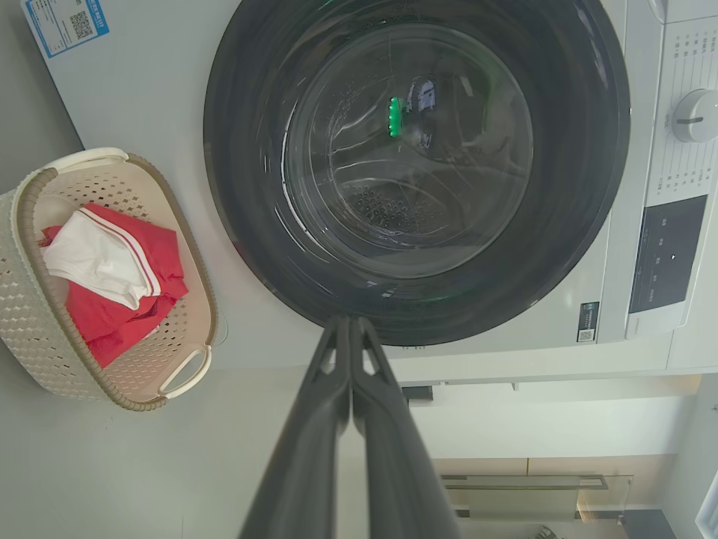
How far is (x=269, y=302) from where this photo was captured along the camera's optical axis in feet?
1.887

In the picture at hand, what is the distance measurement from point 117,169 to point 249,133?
0.166 metres

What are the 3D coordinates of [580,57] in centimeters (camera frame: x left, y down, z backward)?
(-21.6, -20.7, -36.5)

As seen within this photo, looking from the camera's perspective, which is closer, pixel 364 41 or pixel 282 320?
pixel 364 41

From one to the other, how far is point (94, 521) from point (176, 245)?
0.459 metres

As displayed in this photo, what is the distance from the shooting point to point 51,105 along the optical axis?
473 mm

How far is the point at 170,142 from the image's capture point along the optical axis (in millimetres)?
478

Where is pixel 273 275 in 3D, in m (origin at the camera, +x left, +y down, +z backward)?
(0.115, 0.009, -0.491)

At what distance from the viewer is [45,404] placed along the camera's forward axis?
18.01 inches

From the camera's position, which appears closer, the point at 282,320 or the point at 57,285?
the point at 57,285

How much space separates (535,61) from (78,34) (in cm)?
53.0

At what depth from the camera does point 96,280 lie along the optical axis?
410 millimetres

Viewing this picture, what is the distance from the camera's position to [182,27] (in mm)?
422

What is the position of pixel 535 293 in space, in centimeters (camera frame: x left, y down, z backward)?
(-21.7, 2.9, -45.6)

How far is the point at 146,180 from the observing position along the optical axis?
454 millimetres

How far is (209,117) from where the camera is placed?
1.414 feet

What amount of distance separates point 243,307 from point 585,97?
0.517 metres

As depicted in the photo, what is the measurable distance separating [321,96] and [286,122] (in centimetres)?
5.5

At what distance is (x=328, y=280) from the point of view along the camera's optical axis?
499mm

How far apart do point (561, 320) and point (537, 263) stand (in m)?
0.131
